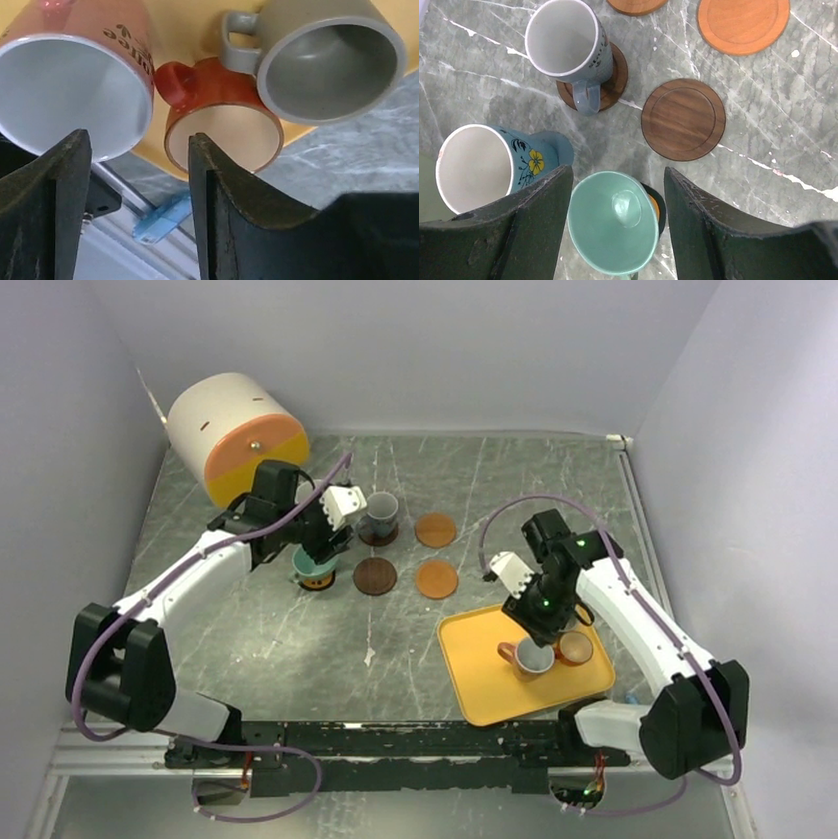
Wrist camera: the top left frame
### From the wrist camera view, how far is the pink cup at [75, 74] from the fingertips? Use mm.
around 59 mm

